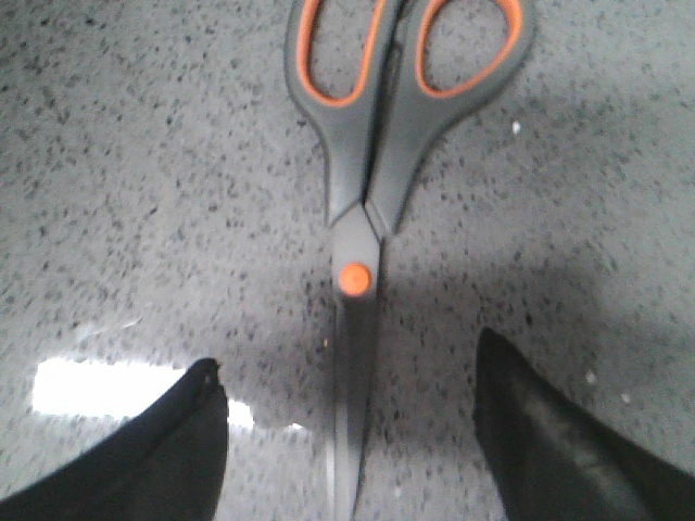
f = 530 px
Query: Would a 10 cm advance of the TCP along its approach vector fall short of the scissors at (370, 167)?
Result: no
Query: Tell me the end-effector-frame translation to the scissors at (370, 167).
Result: 0.5 cm right / 3.4 cm up / 7.4 cm forward
